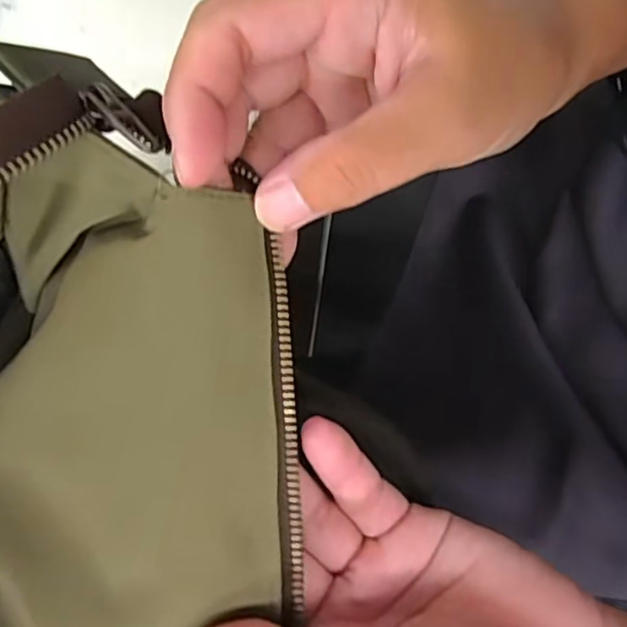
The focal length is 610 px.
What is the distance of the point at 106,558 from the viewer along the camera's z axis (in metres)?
0.197

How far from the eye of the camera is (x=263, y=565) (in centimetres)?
19.8

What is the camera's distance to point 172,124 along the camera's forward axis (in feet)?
0.536

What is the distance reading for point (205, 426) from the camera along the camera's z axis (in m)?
0.188

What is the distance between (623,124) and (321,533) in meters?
0.222

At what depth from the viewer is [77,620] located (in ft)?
0.663

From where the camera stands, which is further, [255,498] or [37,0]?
[37,0]

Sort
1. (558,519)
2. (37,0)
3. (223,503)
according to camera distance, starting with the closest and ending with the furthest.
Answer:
(223,503) → (37,0) → (558,519)

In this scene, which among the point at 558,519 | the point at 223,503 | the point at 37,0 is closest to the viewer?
the point at 223,503

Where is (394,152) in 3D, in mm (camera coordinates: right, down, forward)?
(24, -47, 171)

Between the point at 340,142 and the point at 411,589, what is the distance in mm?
151

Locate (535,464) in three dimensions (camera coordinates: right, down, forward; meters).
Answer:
(0.146, 0.095, 0.398)

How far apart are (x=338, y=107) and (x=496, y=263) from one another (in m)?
0.291

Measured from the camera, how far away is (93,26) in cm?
33.3

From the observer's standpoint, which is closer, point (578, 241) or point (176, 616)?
point (176, 616)

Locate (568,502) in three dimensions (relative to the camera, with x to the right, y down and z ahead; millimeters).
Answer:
(164, 118, 392)

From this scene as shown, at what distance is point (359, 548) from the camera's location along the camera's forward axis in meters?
0.222

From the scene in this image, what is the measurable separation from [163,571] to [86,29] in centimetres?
28.1

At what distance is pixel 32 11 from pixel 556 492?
0.420 metres

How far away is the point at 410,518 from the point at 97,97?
6.79 inches

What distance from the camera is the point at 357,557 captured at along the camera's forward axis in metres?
0.221

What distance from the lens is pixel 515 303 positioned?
447mm
